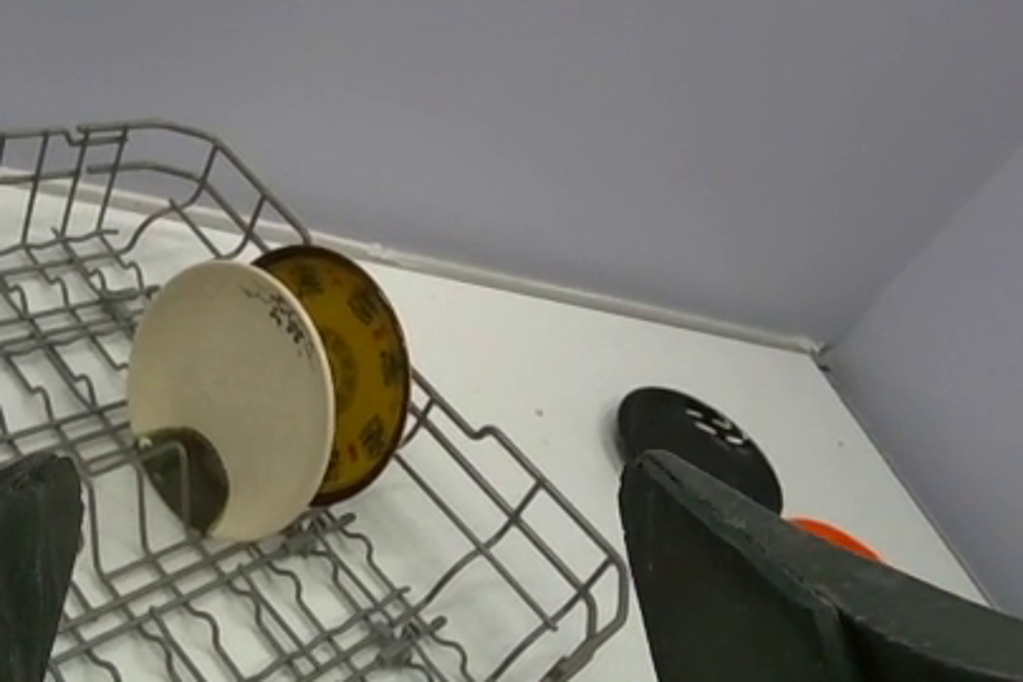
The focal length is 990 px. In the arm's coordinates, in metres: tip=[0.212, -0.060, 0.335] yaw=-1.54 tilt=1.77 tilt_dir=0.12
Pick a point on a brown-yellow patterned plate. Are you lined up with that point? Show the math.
Brown-yellow patterned plate: pixel (362, 334)
Where the gripper would land, going straight down: below the picture
Gap right in the picture ≈ 0.080 m
Gap up in the picture ≈ 0.338 m
Picture right, in the arm's axes = (cos(yaw), sin(yaw)) = (cos(-1.54), sin(-1.54)) = (0.031, -1.000)
Picture up, in the arm's axes = (-sin(yaw), cos(yaw)) = (1.000, 0.031)
Move = gap right × picture right + gap up × picture up = 0.080 × (0.031, -1.000) + 0.338 × (1.000, 0.031) = (0.340, -0.070) m
New position = tip + move = (0.212, -0.060) + (0.340, -0.070) = (0.552, -0.130) m
Distance to move = √(0.340² + (-0.070)²) = 0.347 m
Lined up (within 0.02 m)? 0.347 ≥ 0.02, so no
